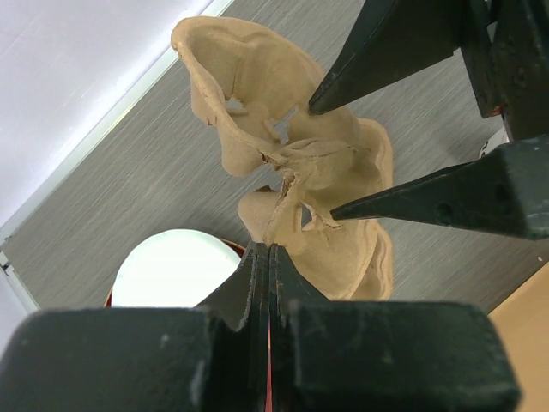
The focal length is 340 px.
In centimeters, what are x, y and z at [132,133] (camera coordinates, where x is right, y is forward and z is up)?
(-21.5, 50.4, 11.2)

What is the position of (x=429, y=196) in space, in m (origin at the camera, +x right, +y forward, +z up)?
(0.055, 0.120, 0.004)

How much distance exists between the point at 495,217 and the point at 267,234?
0.08 m

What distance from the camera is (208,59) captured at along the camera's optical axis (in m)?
0.19

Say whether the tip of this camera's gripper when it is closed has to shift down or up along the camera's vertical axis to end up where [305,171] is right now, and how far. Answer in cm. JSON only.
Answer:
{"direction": "up", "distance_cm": 3.5}

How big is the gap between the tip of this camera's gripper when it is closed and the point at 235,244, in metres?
0.28

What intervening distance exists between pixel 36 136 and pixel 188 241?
273mm

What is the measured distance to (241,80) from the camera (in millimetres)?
214

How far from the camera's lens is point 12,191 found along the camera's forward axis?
1.719 feet

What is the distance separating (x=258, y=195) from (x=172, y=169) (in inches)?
13.54

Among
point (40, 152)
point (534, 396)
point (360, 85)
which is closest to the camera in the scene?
point (360, 85)

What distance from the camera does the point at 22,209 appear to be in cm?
55.0

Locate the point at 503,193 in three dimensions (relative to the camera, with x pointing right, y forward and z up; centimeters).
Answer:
(5.6, 8.2, 0.4)

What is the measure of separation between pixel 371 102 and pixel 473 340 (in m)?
0.44

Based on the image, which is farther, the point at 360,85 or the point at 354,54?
the point at 360,85

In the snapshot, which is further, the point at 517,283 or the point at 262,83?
the point at 517,283

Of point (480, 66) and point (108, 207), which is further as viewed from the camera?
point (108, 207)

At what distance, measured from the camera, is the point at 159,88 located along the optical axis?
19.54 inches

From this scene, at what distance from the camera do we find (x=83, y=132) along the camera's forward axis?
0.52 m

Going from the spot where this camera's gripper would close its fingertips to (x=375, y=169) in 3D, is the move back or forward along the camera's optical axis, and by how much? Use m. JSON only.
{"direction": "forward", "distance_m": 0.045}

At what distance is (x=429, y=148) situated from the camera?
413mm

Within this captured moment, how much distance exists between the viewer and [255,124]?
0.720ft

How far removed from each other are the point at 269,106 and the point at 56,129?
1.346ft

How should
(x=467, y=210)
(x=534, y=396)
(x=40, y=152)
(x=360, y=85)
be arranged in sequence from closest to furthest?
(x=467, y=210) → (x=360, y=85) → (x=534, y=396) → (x=40, y=152)

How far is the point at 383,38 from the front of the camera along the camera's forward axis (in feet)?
0.46

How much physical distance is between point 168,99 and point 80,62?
117mm

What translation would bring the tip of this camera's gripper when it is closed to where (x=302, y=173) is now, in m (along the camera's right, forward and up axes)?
(0.016, 0.006, 0.034)
